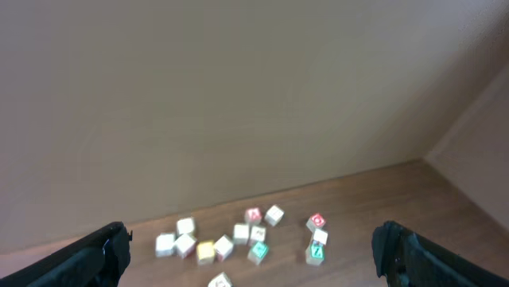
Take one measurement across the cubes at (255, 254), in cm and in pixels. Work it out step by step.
Real size ≈ 4.5 cm
Edge pixels: (251, 261), (264, 243)
Apparent size = √((264 − 251)² + (261 − 243)²) = 22 px
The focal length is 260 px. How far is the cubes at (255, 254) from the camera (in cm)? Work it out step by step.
Distance = focal length × real size / apparent size = 260 × 4.5 / 22 = 53.2 cm
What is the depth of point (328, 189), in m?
0.727
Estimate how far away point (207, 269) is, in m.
0.506
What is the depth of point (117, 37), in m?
0.301
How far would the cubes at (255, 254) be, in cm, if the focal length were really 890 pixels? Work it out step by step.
Distance = focal length × real size / apparent size = 890 × 4.5 / 22 = 182.0 cm
